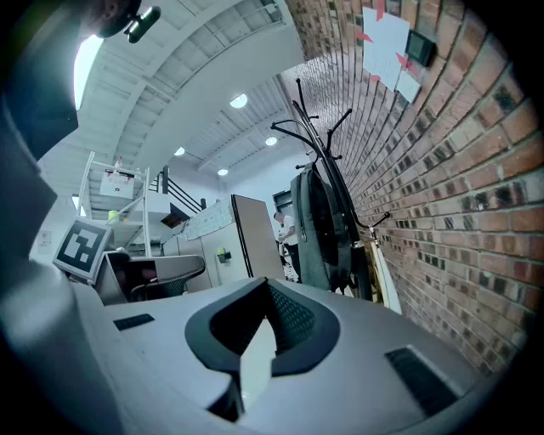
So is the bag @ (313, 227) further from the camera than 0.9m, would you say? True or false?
false

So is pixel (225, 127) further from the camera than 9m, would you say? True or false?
false

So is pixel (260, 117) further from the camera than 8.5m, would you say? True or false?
false

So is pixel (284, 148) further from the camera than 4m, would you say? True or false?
true

